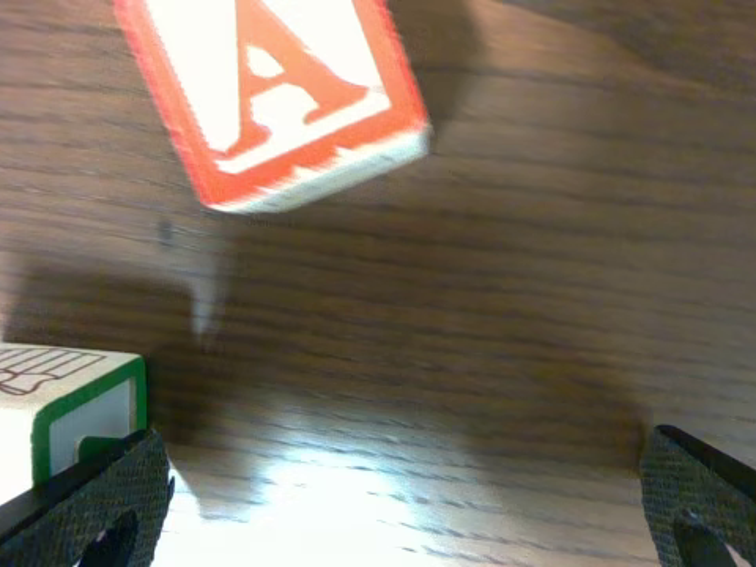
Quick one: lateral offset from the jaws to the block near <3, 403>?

It's 5.6 centimeters to the left.

